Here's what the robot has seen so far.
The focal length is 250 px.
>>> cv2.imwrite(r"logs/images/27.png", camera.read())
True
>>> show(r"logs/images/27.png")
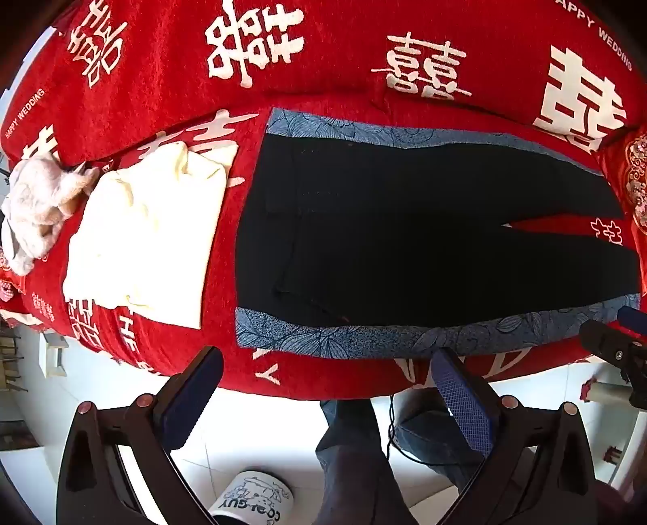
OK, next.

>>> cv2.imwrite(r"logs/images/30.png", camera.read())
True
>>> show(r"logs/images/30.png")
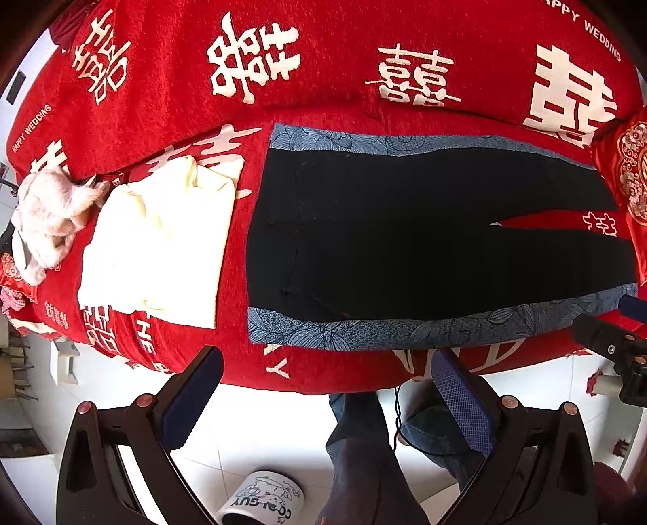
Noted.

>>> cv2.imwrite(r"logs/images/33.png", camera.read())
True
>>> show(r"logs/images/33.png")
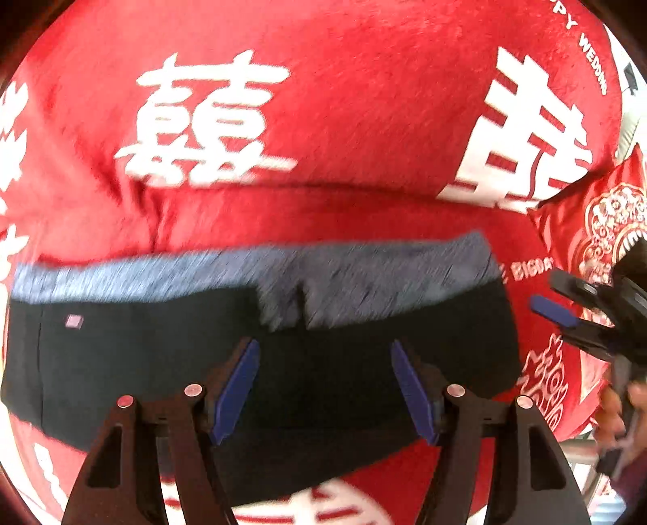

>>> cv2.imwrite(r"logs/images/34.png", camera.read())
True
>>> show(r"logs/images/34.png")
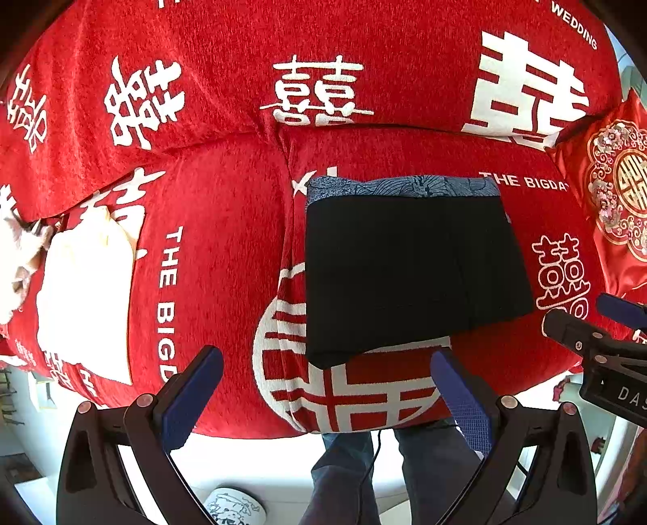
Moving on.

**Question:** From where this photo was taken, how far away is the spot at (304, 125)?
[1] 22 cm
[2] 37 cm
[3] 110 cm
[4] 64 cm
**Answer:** 2

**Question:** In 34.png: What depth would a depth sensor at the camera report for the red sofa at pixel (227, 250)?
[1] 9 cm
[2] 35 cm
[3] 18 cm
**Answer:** 2

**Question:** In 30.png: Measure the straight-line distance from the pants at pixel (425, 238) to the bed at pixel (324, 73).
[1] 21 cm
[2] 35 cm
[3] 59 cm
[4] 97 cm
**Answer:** 2

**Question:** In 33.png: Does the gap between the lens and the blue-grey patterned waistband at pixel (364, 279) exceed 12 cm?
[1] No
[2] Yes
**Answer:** 2

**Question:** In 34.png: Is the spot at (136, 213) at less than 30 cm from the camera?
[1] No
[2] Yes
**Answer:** 1

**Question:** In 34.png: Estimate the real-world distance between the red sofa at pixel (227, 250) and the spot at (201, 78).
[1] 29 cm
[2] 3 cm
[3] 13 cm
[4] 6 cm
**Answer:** 1

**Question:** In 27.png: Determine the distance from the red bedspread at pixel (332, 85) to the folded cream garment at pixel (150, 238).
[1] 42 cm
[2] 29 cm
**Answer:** 1

